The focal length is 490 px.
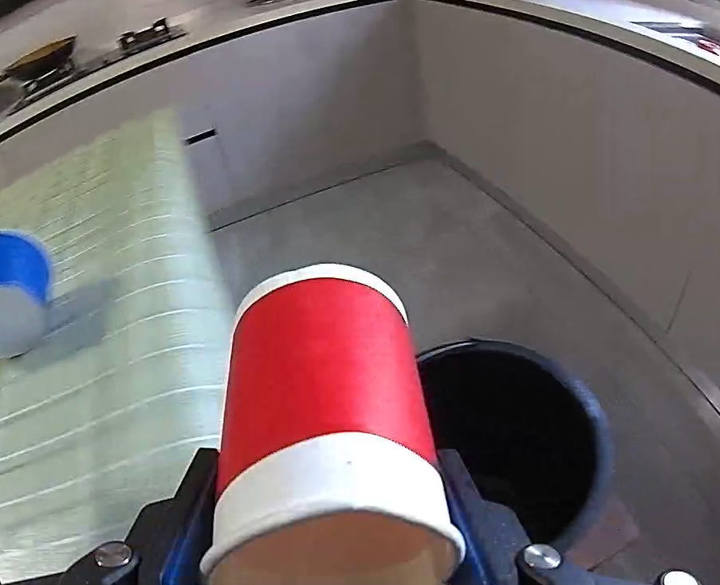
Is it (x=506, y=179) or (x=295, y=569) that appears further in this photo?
(x=506, y=179)

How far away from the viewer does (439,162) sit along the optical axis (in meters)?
2.064

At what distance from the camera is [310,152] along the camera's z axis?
1.900 meters

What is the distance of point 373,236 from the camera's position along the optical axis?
1748 millimetres

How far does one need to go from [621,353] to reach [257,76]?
149.7 centimetres

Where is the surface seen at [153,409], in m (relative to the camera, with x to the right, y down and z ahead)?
(-0.107, 0.060, 0.233)

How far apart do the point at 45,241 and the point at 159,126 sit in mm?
262

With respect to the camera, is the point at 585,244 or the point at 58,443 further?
the point at 585,244

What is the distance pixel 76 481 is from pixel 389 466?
0.204 m

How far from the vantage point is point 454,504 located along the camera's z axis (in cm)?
8.5

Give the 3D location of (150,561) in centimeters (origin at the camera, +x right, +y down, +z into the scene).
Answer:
(-3.4, 4.4, 6.6)

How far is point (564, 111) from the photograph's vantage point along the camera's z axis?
1209 mm

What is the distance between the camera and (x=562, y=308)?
1.371 metres

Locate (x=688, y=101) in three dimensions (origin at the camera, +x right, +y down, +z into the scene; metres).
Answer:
(0.695, -0.414, 0.803)

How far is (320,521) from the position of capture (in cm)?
6.9

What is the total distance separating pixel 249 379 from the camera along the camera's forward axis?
103 millimetres

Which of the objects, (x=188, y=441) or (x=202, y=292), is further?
(x=202, y=292)

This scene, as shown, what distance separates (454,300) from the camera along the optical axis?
146.1cm

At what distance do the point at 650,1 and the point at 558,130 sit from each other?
2.046 feet

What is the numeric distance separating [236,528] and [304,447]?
0.018m

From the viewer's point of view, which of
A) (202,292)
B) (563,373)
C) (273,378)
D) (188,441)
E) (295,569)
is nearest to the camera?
(295,569)

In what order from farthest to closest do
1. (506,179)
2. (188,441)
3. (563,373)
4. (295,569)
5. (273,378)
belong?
(506,179) > (563,373) > (188,441) > (273,378) > (295,569)

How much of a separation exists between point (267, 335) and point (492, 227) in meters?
1.674
